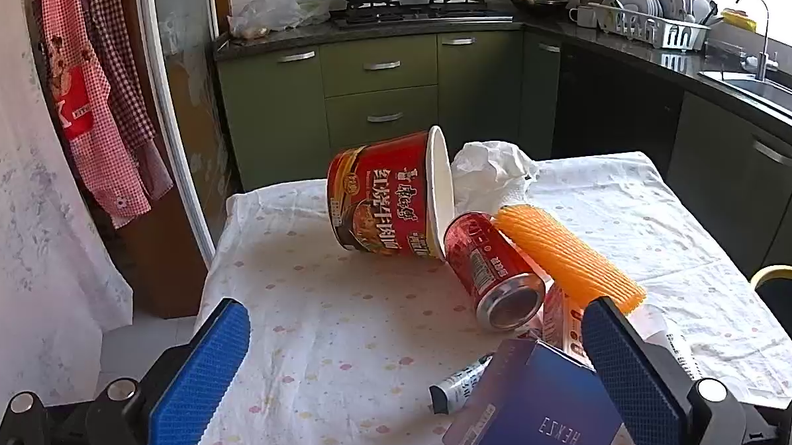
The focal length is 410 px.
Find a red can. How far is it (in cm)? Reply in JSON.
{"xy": [506, 289], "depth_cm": 30.2}
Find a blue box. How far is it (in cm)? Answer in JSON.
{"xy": [540, 420], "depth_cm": 17.6}
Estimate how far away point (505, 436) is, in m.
0.172
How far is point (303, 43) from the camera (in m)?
1.418
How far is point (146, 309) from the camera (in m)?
1.165
